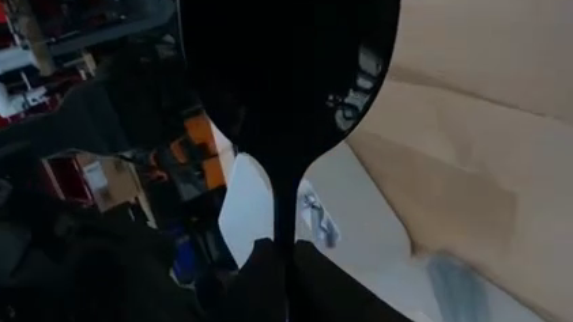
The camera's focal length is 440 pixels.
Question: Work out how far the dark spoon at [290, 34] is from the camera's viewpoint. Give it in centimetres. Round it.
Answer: About 9 cm from the camera.

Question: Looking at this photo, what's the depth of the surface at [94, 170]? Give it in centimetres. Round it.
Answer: Its depth is about 224 cm.

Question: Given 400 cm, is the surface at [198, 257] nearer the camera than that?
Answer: Yes.

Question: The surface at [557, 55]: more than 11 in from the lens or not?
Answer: No.

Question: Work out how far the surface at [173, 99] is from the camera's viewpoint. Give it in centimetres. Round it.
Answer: 41 cm or so.

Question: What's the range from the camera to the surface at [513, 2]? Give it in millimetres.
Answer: I'd estimate 195 mm.

